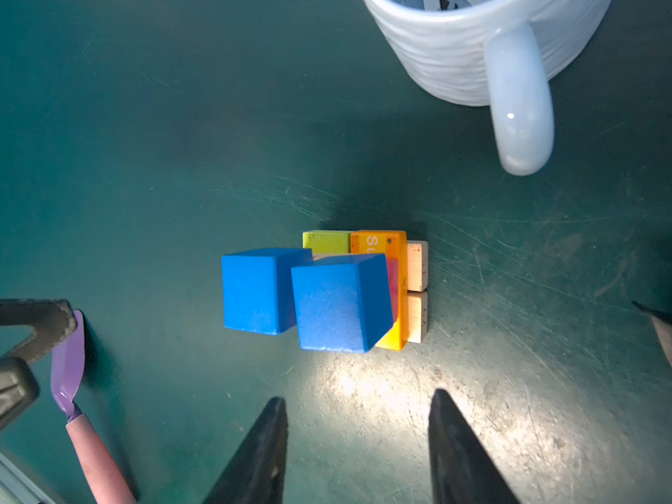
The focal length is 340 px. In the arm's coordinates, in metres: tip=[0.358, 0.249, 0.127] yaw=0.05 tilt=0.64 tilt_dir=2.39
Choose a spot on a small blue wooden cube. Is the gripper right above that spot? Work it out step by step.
Small blue wooden cube: at (341, 287)
Where the gripper would land: (435, 309)
Gap right in the image ~ -0.014 m
Gap up in the image ~ 0.028 m
Image right, in the arm's axes = (cos(yaw), sin(yaw)) = (cos(0.05), sin(0.05)) = (0.999, 0.050)
Image up, in the arm's axes = (-sin(yaw), cos(yaw)) = (-0.050, 0.999)
Move = gap right * image right + gap up * image up = -0.014 * (0.999, 0.050) + 0.028 * (-0.050, 0.999) = (-0.015, 0.027) m
Target = tip + move = (0.358, 0.249) + (-0.015, 0.027) = (0.343, 0.276) m
Length of the move = sqrt((-0.015)**2 + 0.027**2) = 0.031 m
Lined up (within 0.02 m)? 0.031 >= 0.02, so no
